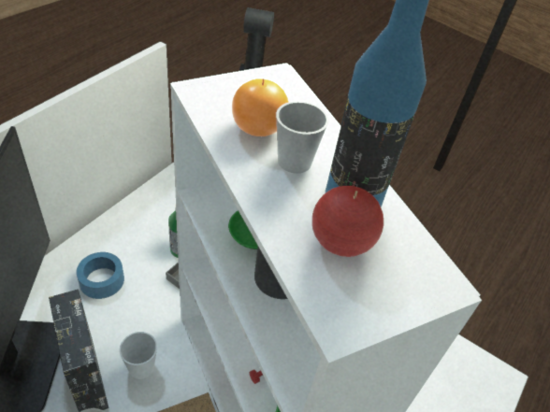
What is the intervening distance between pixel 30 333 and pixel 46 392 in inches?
6.11

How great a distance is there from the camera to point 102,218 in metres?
1.52

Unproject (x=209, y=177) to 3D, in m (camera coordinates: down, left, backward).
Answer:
(-0.052, 0.119, -1.000)

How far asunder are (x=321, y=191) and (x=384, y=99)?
0.610 feet

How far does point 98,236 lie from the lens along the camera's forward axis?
1.47m

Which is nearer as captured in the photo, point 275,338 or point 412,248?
point 412,248

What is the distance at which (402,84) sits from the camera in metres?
0.54

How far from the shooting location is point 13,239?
1.11m

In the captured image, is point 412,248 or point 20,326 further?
point 20,326

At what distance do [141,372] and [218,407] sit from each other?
182 mm

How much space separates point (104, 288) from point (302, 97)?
749mm

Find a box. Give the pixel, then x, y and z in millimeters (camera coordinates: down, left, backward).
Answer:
(78,351), at (273, 368, -1018)

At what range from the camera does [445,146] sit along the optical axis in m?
2.83

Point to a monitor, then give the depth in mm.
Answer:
[9, 289], 1115 mm

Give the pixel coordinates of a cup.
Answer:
(138,353)

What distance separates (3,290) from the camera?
3.555 ft

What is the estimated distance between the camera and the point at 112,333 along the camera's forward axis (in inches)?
50.32

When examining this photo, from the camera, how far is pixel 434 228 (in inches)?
104.29

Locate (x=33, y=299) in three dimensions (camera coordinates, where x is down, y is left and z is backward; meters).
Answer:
(0.226, 0.585, -1.319)

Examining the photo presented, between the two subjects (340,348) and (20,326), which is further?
(20,326)
